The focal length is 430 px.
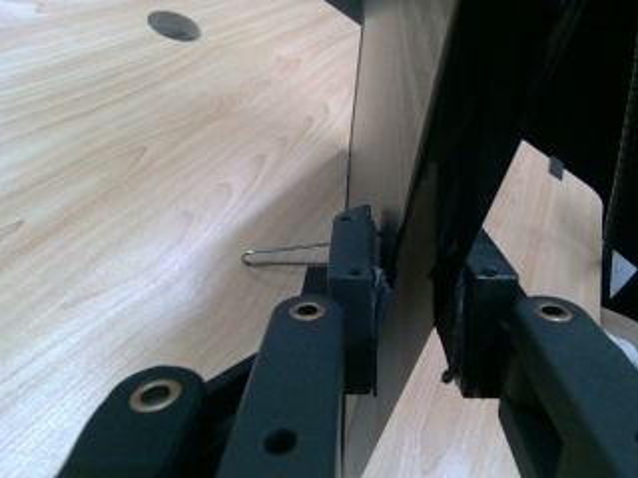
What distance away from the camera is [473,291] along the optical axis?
0.076 metres

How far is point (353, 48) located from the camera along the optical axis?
1.798 ft

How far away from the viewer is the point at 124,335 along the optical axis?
25.0cm

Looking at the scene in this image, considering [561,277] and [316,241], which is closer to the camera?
[316,241]

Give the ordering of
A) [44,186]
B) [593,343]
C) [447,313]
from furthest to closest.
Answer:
[44,186] → [447,313] → [593,343]

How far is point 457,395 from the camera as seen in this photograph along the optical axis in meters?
0.299

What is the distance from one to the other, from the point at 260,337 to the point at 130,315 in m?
0.075

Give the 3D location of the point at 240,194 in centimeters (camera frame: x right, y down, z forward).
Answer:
(-6.0, -3.5, 34.0)

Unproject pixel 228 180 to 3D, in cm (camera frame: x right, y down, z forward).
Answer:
(-7.0, -4.6, 34.5)

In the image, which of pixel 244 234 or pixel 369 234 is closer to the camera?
pixel 369 234

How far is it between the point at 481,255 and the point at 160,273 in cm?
23.6

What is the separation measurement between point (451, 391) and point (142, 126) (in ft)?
1.000

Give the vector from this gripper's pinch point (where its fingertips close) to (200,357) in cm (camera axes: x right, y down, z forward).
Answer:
(-8.8, 6.6, 14.6)

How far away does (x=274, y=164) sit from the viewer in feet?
1.224

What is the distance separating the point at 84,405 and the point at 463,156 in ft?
0.759

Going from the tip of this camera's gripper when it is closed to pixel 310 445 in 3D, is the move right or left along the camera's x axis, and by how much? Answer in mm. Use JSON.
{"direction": "left", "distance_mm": 21}

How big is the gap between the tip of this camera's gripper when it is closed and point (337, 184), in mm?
282

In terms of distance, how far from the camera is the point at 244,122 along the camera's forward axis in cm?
39.2

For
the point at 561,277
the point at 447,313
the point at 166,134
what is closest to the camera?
the point at 447,313

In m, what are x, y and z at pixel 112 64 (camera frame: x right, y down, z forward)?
(-0.171, -0.146, 0.377)

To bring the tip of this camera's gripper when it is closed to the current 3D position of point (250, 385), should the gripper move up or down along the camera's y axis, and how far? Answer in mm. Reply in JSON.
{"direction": "down", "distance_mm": 18}

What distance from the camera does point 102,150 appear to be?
1.054 ft

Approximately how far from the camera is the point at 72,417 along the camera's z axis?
22.0 cm

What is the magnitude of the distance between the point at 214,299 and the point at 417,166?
23.3 centimetres

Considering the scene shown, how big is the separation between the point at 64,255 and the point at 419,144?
0.848 feet

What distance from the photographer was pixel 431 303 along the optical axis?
8.4cm
